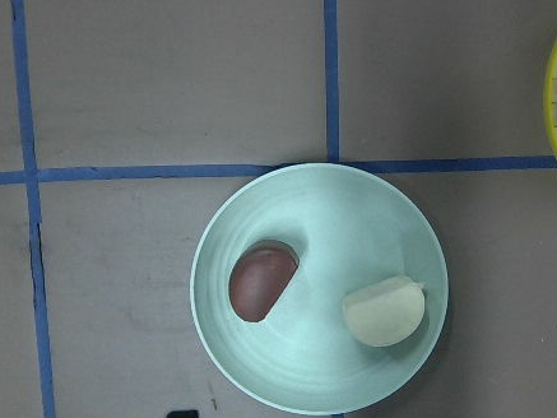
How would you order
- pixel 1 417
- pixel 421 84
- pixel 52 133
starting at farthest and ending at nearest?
pixel 1 417, pixel 52 133, pixel 421 84

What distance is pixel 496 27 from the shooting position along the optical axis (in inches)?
17.51

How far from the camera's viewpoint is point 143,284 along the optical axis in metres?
0.493

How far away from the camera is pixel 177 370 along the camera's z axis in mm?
499

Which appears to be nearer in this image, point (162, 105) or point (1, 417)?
point (162, 105)

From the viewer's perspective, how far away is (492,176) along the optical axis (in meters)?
0.458

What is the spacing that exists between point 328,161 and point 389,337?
14.5cm

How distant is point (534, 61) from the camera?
44.5cm

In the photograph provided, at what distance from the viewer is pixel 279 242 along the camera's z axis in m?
0.466

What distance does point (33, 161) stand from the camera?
1.601 ft

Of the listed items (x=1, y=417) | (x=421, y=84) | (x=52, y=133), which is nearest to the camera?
(x=421, y=84)

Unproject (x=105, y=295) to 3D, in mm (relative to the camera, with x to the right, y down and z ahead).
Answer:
(-140, 70, 496)

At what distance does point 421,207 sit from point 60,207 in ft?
0.950

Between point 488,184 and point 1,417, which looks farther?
point 1,417

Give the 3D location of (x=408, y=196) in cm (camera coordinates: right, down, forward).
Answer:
(10.4, -1.0, 46.6)

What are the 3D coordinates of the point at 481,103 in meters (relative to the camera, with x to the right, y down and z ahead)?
(0.160, -0.083, 0.453)

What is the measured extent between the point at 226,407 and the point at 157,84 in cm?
27.0

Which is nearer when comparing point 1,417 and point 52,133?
point 52,133

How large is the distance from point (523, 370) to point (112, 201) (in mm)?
363

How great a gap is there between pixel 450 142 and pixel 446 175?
1.04 inches

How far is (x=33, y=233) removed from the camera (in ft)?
1.625

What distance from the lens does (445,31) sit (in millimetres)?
449

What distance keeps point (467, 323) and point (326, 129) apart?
19.6cm
